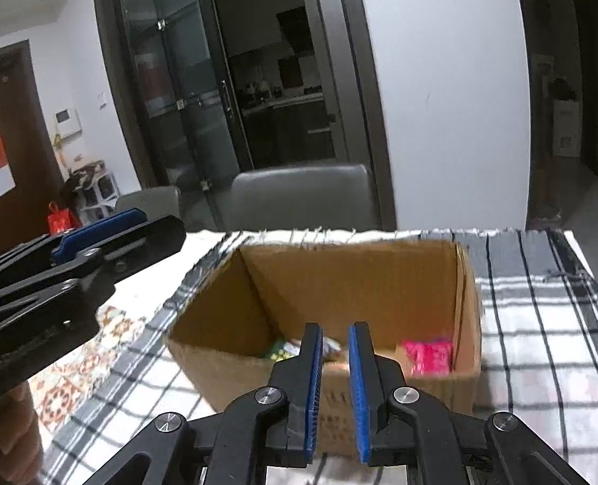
Q1. How far back from the lens is pixel (359, 260) in metres? Answer in JSON.
A1. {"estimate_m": 0.304}

Q2. How far off is the pink packet near (429, 356) from whoever took this picture in metres? Answer in JSON.
A2. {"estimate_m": 0.293}

Q3. I'd like to know how much farther pixel (558, 141) is than pixel (434, 99) from where the camera is. Report lengths in metres. Answer in JSON.
A3. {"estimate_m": 1.245}

